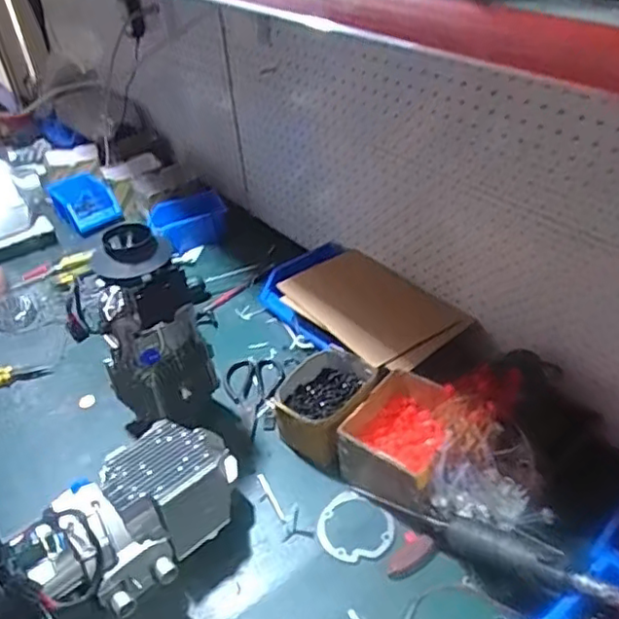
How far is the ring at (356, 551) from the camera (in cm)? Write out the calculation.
Endpoints: (321, 511), (387, 551)
Real size ~ 10.3 cm
Size in the image = sqrt((387 - 321)**2 + (551 - 511)**2) = 77 px
Focal length ~ 630 px
Depth = focal length * real size / size in the image = 630 * 10.3 / 77 = 84.3 cm
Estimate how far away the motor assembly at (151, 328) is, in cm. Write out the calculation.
Endpoints: (98, 246), (201, 419)
Real size ~ 28.8 cm
Size in the image = sqrt((201 - 98)**2 + (419 - 246)**2) = 201 px
Depth = focal length * real size / size in the image = 630 * 28.8 / 201 = 90.3 cm
